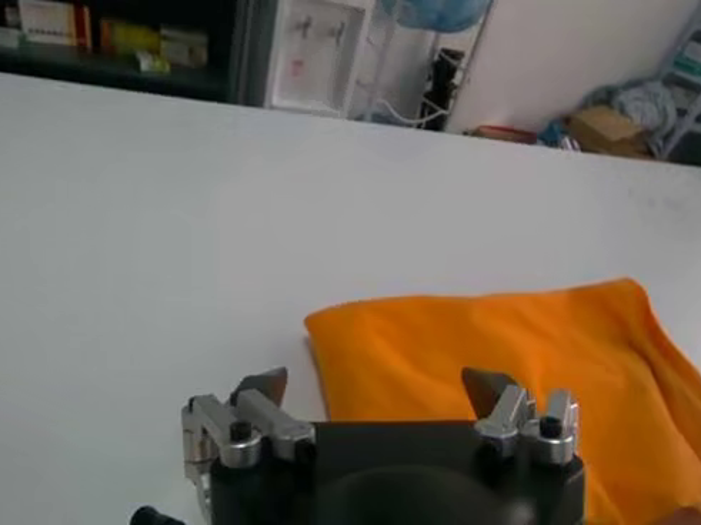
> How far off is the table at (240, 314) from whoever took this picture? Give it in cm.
29.9cm
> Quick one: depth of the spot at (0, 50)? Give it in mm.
1284mm
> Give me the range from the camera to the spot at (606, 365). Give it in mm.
337mm
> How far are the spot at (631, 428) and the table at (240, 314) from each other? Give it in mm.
259mm
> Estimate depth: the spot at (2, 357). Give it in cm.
23.5cm
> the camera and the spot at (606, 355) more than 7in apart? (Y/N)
Y
